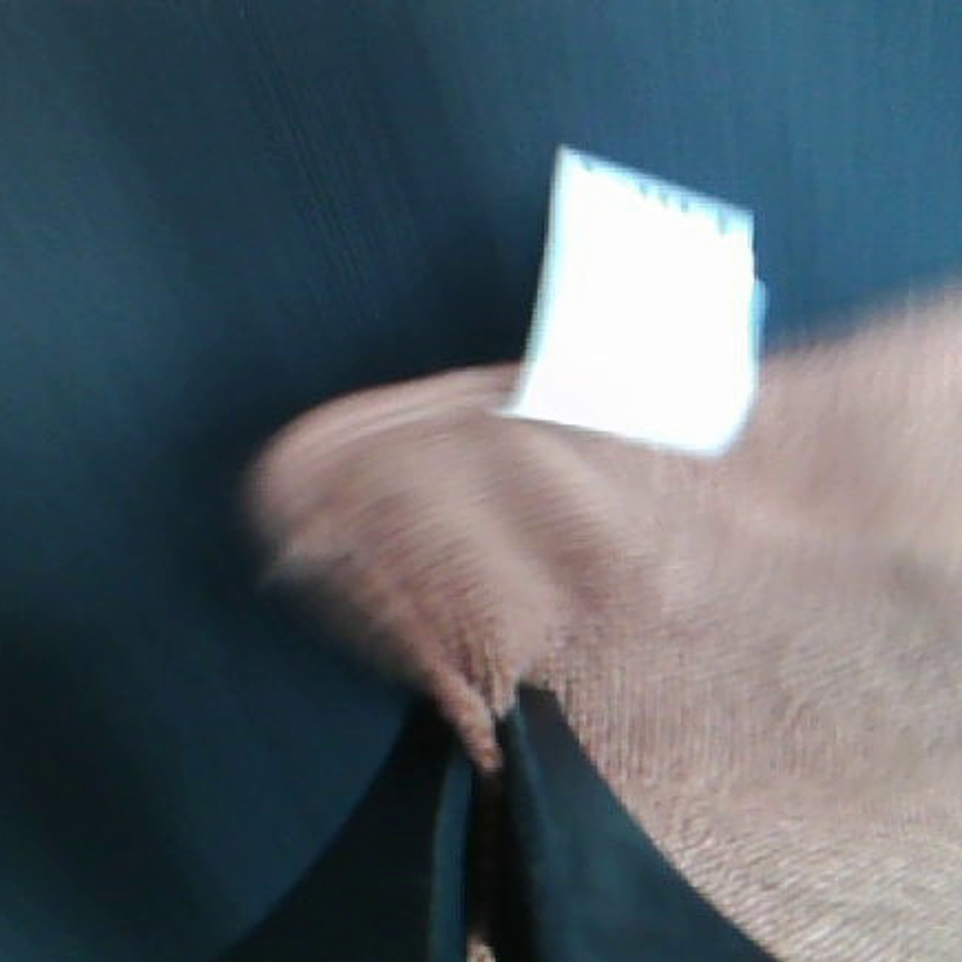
Question: Can you tell how far the white tag @ [649, 310] is from the camera? [cm] No need to be exact. Write numbers in words.
Answer: Fifteen centimetres

Question: Could a parallel gripper set to 1 centimetre close around the white tag @ [649, 310]? (Y/N)
Answer: N

